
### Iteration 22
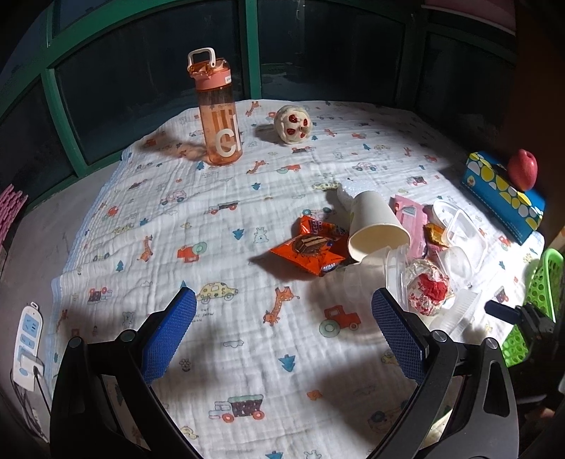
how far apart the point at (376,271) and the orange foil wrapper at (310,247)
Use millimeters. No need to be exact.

The estimated distance from the orange foil wrapper at (310,247) to the point at (376,271) is 86 millimetres.

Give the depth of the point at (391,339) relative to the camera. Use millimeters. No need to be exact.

The camera is separated from the point at (391,339) by 84 millimetres.


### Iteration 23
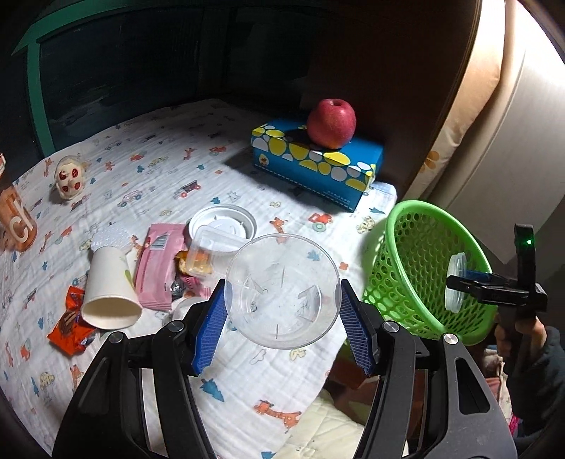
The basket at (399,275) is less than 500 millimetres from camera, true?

yes

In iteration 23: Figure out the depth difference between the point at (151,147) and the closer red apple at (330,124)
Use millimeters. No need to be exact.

Relative to the camera, the point at (151,147) is deeper than the red apple at (330,124) by 141 millimetres.


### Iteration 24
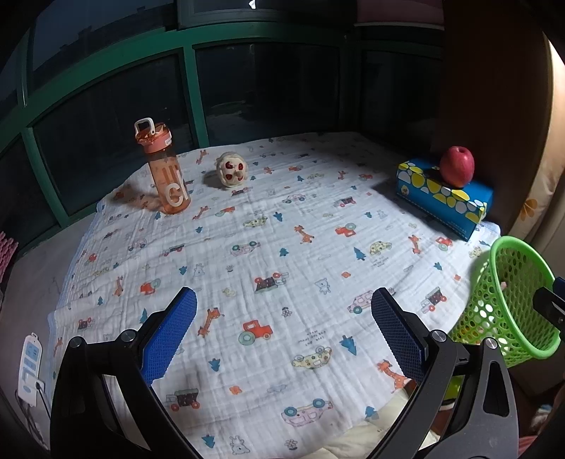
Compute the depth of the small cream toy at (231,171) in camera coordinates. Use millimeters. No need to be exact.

The estimated depth of the small cream toy at (231,171) from the camera is 509 millimetres.

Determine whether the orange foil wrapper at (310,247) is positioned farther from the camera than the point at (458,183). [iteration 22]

no

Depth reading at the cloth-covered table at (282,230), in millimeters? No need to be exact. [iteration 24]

Looking through the camera, the cloth-covered table at (282,230) is about 415 millimetres away.

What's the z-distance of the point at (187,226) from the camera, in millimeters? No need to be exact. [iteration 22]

The point at (187,226) appears at a camera distance of 309 millimetres.

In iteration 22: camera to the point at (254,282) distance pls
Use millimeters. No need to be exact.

Along the camera's viewing axis, the point at (254,282) is 248 millimetres out.

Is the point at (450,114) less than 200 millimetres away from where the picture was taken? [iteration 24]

no

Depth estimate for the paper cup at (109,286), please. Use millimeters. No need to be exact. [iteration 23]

The distance from the camera to the paper cup at (109,286) is 161 millimetres.

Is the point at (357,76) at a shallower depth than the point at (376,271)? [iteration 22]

no

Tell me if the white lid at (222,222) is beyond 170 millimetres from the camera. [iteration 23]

yes

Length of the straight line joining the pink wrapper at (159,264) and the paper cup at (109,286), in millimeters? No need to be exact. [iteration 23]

Between the pink wrapper at (159,264) and the paper cup at (109,286), the distance is 77 millimetres.

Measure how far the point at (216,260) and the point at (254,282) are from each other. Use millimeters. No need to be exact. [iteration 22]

In the real scene, the point at (216,260) and the point at (254,282) are separated by 61 millimetres, point to point.

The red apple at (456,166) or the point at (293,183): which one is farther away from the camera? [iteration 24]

As for the red apple at (456,166) and the point at (293,183), the farther away is the point at (293,183).

